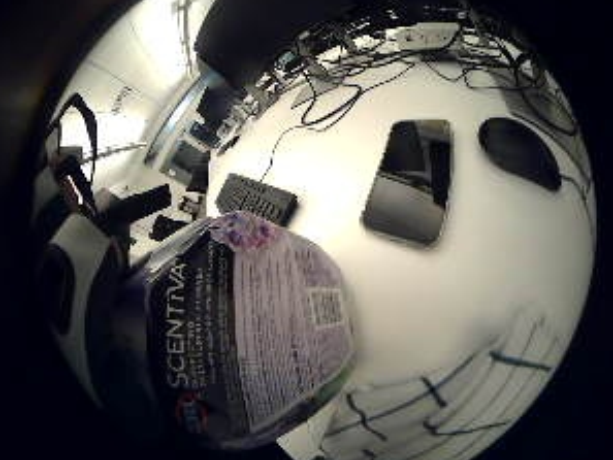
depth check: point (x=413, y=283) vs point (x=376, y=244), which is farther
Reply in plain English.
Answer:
Point (x=376, y=244).
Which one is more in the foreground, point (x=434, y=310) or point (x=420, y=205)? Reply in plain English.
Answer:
Point (x=434, y=310), it seems.
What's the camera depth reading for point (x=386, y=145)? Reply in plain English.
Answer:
15 cm or so.
